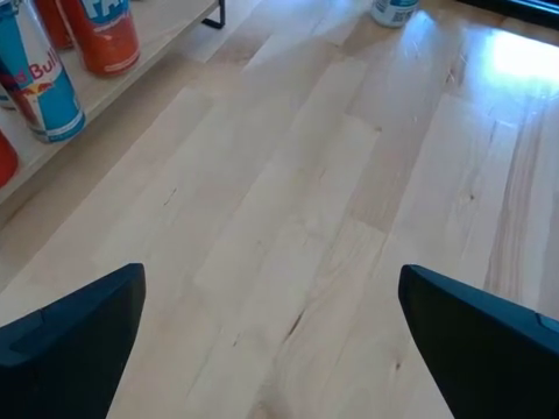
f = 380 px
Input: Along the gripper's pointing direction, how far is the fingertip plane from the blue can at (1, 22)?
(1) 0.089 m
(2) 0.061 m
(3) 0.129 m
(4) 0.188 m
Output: 4
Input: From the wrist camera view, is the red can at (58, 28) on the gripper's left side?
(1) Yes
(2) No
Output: 1
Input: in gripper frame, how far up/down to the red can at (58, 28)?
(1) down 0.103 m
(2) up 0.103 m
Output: 2
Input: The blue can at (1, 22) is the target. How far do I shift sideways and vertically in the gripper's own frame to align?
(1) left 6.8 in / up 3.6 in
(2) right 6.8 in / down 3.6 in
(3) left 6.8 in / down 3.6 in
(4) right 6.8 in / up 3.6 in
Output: 1
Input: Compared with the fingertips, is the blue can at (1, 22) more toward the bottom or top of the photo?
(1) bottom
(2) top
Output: 2
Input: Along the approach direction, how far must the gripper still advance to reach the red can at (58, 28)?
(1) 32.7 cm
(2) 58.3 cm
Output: 1
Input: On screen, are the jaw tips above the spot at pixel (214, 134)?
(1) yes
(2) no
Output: 2
